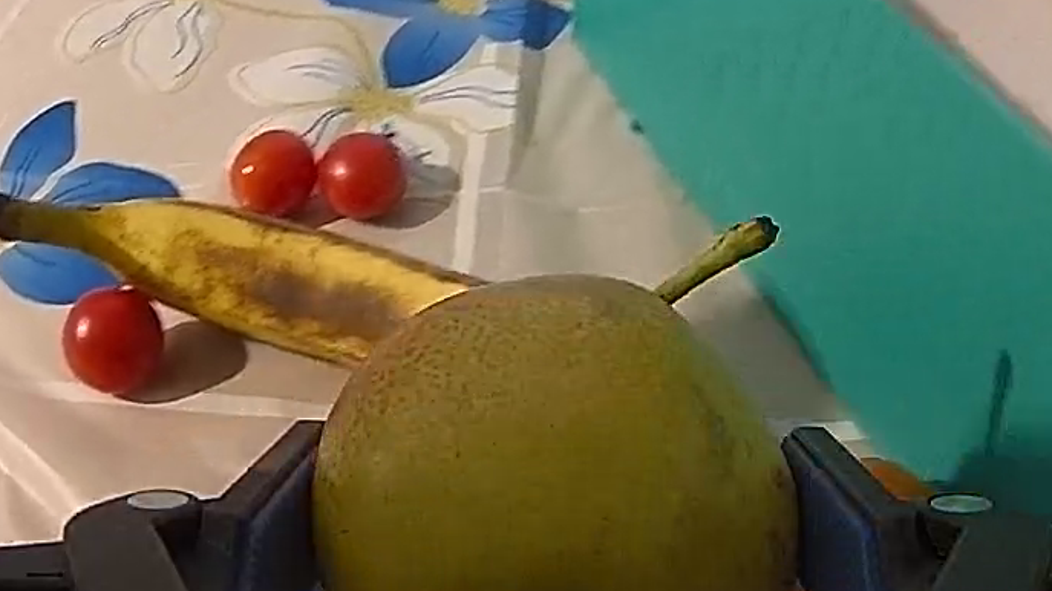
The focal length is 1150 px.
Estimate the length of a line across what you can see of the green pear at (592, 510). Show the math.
Physical size ≈ 4.9 cm
Edge pixels: (322, 575), (786, 464)
Apparent size = sqrt((786 - 322)^2 + (575 - 464)^2) = 477 px
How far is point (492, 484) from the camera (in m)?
0.104
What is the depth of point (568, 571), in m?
0.101
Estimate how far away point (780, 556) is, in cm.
11.2
